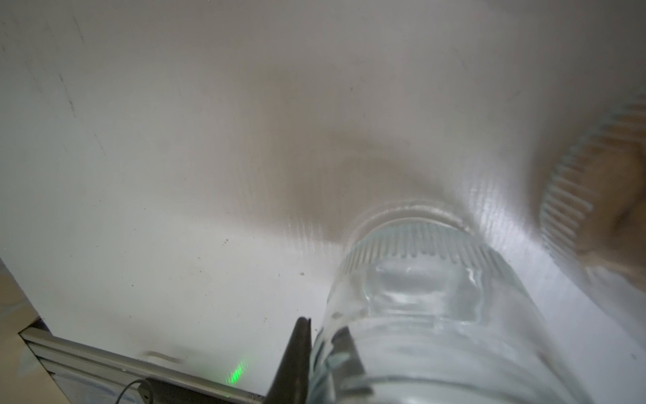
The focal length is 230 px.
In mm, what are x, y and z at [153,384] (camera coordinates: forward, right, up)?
(240, -181, -184)

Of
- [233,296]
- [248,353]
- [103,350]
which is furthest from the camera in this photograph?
[103,350]

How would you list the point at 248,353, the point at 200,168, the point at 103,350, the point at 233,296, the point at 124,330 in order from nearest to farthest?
the point at 200,168 → the point at 233,296 → the point at 248,353 → the point at 124,330 → the point at 103,350

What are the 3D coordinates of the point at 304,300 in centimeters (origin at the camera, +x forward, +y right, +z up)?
(14.7, -1.2, -6.0)

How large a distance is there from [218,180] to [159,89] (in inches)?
2.09

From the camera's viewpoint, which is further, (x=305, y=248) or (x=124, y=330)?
(x=124, y=330)

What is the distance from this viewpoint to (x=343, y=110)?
0.328 ft

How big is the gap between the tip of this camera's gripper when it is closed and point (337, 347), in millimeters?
18

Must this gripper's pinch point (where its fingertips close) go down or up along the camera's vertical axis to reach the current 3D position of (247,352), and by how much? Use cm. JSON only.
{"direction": "down", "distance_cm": 6.6}

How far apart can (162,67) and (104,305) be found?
0.752ft

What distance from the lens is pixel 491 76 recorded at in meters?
0.083

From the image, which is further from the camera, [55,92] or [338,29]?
[55,92]

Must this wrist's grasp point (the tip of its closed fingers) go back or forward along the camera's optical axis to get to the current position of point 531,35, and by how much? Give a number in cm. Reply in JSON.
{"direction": "back", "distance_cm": 1.9}

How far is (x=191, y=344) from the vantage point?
0.202 meters

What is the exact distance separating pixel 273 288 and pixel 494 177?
136 mm

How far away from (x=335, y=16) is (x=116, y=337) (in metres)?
0.338

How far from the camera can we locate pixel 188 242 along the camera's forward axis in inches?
6.12

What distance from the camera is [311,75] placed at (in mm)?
98

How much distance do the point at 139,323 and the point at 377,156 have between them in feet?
0.855

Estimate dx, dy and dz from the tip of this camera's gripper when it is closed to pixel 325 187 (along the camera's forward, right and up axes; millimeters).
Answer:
(20, 2, 57)

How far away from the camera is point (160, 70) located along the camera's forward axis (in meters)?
0.115

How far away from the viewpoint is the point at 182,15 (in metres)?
0.103

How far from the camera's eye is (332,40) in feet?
0.300

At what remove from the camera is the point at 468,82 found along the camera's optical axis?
0.085 meters

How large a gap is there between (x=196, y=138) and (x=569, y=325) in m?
0.210

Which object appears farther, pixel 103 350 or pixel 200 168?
pixel 103 350

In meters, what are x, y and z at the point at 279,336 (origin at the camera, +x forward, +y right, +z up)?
(0.167, -0.032, -0.094)
